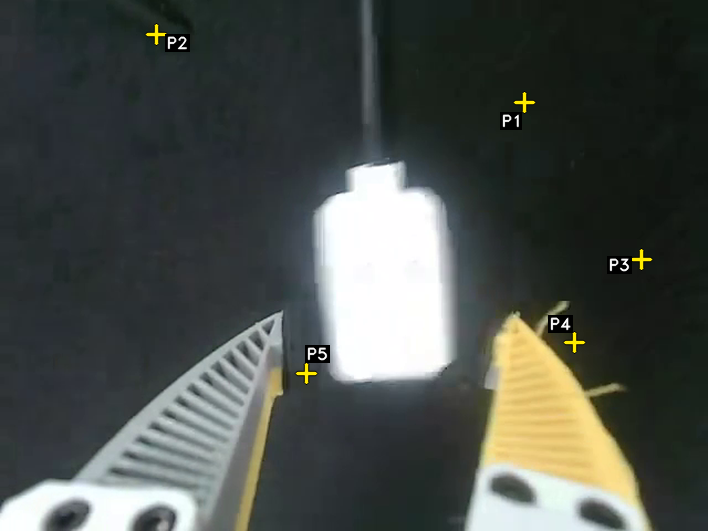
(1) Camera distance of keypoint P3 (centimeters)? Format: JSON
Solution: {"answer_cm": 15.4}
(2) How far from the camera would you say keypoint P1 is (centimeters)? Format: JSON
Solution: {"answer_cm": 13.7}
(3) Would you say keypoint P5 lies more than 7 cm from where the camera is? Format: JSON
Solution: {"answer": true}
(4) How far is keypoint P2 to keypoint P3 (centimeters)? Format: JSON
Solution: {"answer_cm": 15.1}
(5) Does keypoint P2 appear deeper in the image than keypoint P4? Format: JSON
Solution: {"answer": false}
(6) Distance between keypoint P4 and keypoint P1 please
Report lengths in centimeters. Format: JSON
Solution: {"answer_cm": 7.8}
